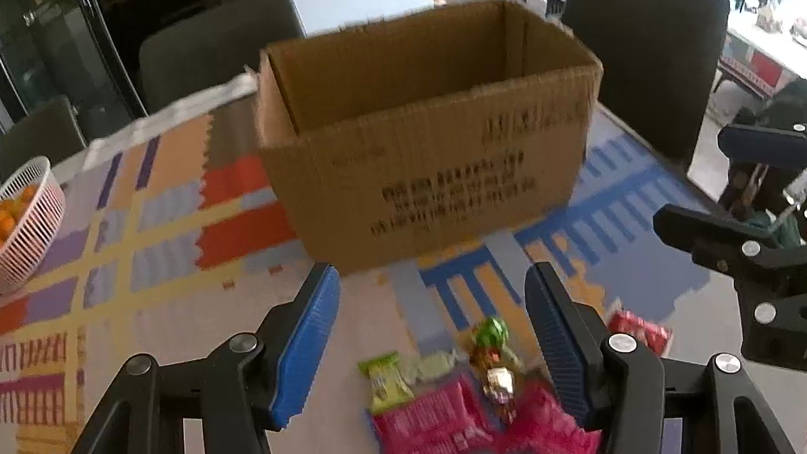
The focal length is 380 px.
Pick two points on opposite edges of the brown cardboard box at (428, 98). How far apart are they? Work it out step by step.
Real size ≈ 19.8 cm
Opposite edges: (410, 14), (459, 241)
Size in pixels = √((459 − 410)² + (241 − 14)²) = 232 px
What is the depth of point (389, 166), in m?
0.23
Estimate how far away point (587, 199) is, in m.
0.34
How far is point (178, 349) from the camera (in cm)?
25.2
